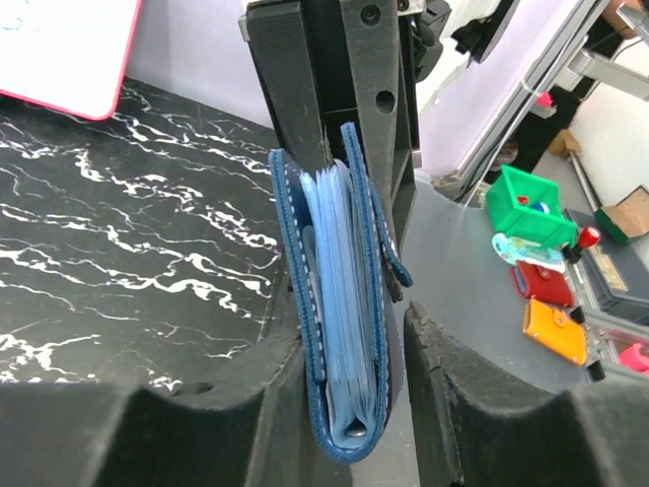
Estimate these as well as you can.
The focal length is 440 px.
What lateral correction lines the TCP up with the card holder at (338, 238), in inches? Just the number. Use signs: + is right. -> -0.2
